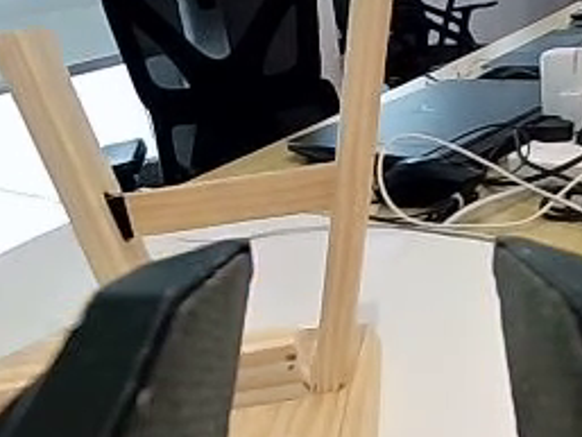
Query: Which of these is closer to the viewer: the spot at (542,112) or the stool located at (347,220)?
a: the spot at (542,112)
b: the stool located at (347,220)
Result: b
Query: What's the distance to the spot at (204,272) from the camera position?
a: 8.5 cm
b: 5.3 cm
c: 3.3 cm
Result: a
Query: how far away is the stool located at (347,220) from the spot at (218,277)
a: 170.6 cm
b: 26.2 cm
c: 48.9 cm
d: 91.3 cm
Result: b
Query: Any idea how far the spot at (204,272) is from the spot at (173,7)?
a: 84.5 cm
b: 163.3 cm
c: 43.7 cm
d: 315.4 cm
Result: b
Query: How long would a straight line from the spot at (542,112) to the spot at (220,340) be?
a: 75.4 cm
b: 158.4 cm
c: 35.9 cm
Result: a
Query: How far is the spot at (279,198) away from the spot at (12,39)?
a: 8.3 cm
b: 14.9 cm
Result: b
